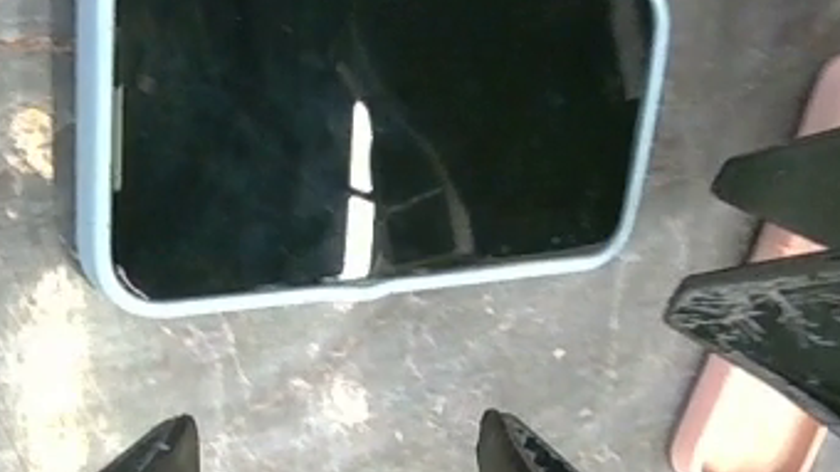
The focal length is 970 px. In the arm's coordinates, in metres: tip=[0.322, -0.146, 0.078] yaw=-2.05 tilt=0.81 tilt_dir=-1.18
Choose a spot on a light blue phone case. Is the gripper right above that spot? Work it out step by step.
Light blue phone case: at (102, 117)
Going straight down, the gripper lands at: (155, 329)
Gap right in the picture ≈ -0.014 m
Gap up in the picture ≈ 0.046 m
Picture right, in the arm's axes = (cos(yaw), sin(yaw)) = (cos(-2.05), sin(-2.05)) = (-0.461, -0.887)
Picture up, in the arm's axes = (-sin(yaw), cos(yaw)) = (0.887, -0.461)
Move = gap right · picture right + gap up · picture up = -0.014 · (-0.461, -0.887) + 0.046 · (0.887, -0.461) = (0.047, -0.009) m
Goal = tip + move = (0.322, -0.146) + (0.047, -0.009) = (0.369, -0.155) m
Length of the move = √(0.047² + (-0.009)²) = 0.048 m
Lined up (within 0.02 m)? 0.048 ≥ 0.02, so no
